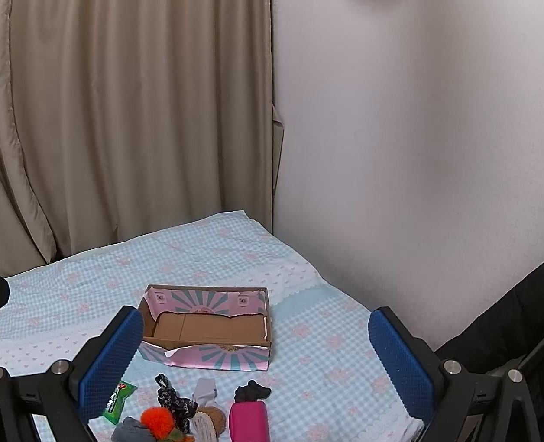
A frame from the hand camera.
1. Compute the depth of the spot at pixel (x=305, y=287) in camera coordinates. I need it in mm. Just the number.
788
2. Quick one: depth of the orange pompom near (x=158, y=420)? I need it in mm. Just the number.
352
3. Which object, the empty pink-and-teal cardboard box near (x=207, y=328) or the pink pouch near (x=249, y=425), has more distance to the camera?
empty pink-and-teal cardboard box
